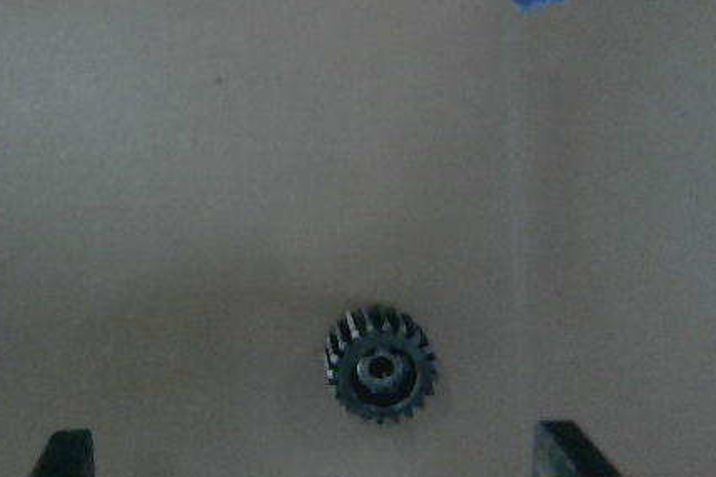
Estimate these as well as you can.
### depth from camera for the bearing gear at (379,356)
Approximately 15.7 cm.

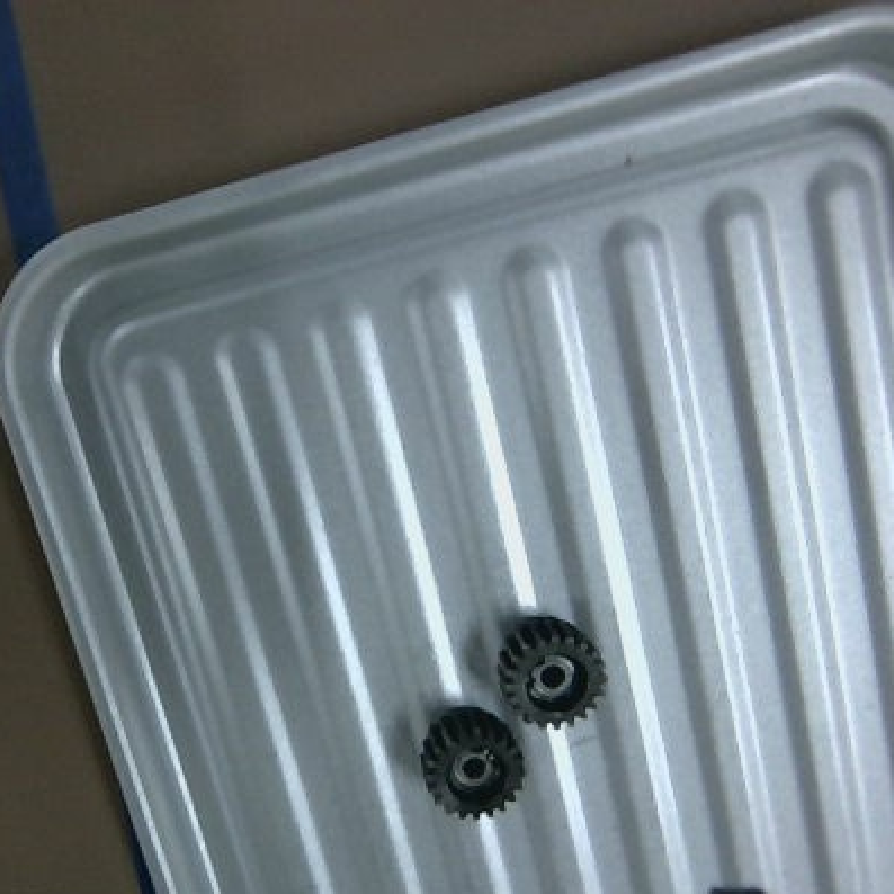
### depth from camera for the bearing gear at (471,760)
Approximately 22.6 cm.

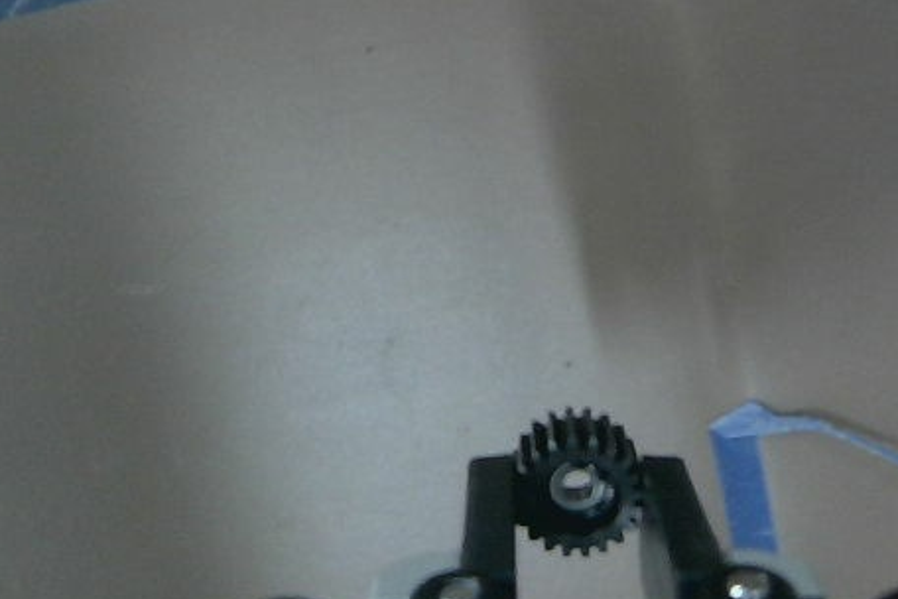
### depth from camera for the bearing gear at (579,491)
Approximately 15.3 cm.

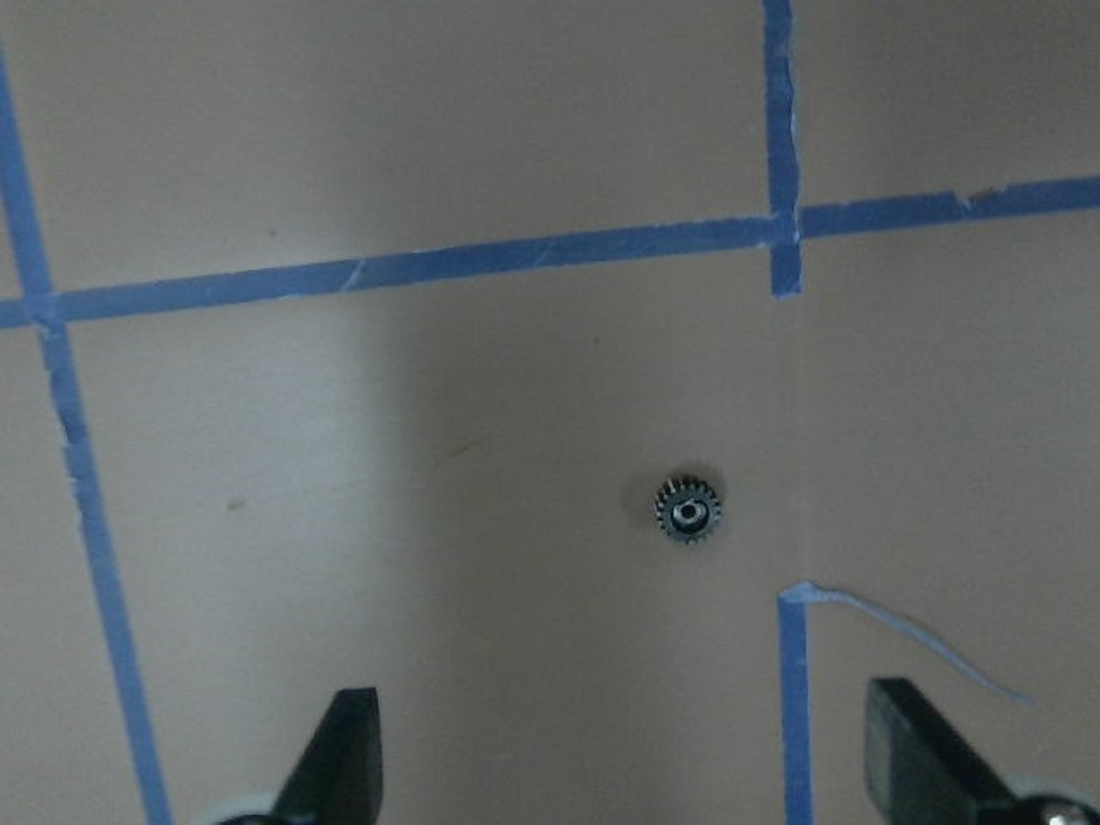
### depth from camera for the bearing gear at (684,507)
Approximately 27.1 cm.

